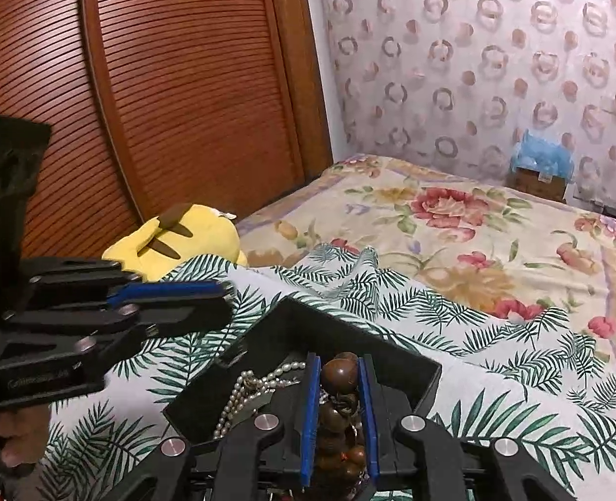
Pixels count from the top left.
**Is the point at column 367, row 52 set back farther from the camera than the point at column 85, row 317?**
yes

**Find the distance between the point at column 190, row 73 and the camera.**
approximately 2.7 ft

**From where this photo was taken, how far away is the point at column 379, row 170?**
approximately 4.1 ft

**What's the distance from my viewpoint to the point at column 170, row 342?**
approximately 1.0 ft

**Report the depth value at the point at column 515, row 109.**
approximately 4.4 ft

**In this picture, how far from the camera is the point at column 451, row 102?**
approximately 5.1 ft

